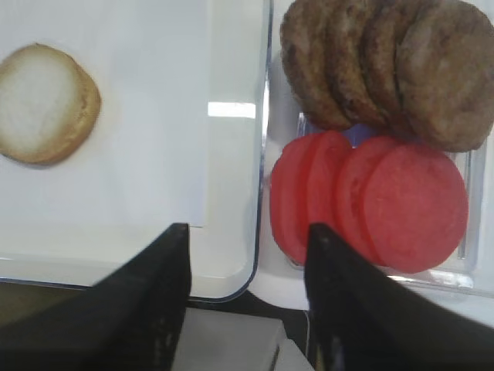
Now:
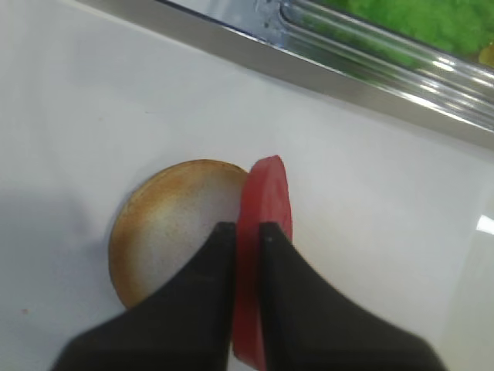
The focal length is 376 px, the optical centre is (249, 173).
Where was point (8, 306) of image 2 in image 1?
out of view
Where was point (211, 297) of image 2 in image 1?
on the gripper
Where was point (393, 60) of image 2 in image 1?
out of view
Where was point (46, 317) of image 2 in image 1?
out of view
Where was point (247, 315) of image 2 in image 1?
moved
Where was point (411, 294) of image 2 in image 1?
[183, 81]
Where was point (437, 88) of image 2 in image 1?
out of view
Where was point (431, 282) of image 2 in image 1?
[194, 68]
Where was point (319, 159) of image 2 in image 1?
[99, 17]
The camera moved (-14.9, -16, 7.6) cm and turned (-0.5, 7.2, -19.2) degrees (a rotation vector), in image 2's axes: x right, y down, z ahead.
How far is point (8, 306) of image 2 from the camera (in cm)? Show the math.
Match in image 1: out of view, so can't triangulate
Estimated depth ≈ 20.7 cm
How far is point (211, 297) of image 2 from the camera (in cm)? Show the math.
Match in image 1: it moves with the camera, so can't triangulate
Estimated depth ≈ 7.4 cm
